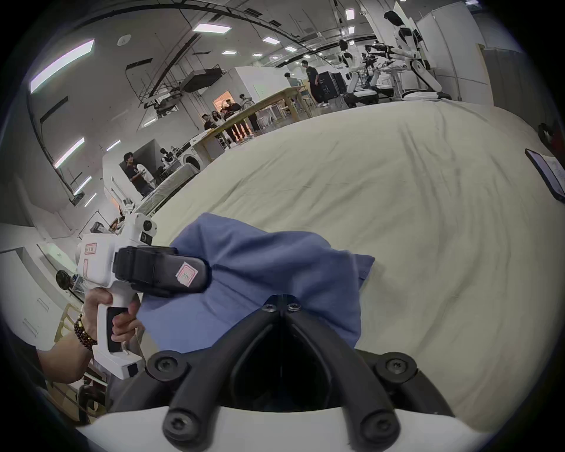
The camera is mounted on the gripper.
Question: Pick the farther one: the spot at column 252, row 181 or the spot at column 209, row 142.
Answer: The spot at column 209, row 142.

Question: i need the depth for the spot at column 349, row 242
Answer: 5.9 inches.

Question: Does the spot at column 216, row 278 or the spot at column 250, row 161 sit farther from the camera?
Answer: The spot at column 250, row 161.

Question: Which object lies further away from the lens, the spot at column 299, row 266 or the spot at column 418, row 166?
Answer: The spot at column 418, row 166.

